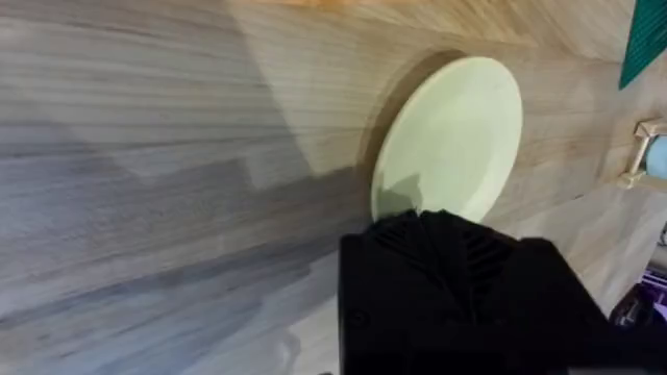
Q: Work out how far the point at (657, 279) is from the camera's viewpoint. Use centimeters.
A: 189.2 cm.
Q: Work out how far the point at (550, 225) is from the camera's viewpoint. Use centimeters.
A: 38.5 cm.
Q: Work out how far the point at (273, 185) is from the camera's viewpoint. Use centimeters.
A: 15.3 cm.
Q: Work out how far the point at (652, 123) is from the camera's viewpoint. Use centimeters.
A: 47.3 cm.
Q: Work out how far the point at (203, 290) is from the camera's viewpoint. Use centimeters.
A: 14.8 cm.
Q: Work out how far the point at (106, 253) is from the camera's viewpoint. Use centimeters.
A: 12.0 cm.
